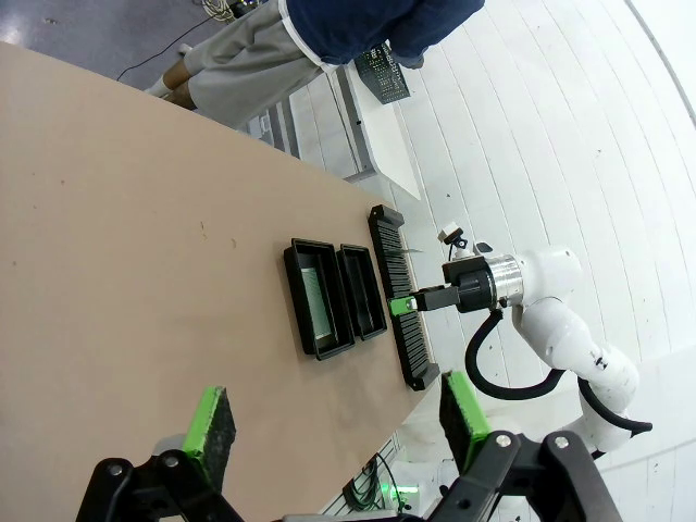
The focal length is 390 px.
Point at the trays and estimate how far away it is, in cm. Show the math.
Position in the image: (326, 300)
Opposite edges: (306, 241), (330, 356)
Span in the image = √((330 − 306)² + (356 − 241)²) = 117 px
True span ≈ 18.8 cm
Depth = focal length × true span / span in the image = 390 × 18.8 / 117 = 62.7 cm
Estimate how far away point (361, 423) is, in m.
0.68
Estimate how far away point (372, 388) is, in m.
0.76
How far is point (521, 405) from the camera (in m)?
1.86
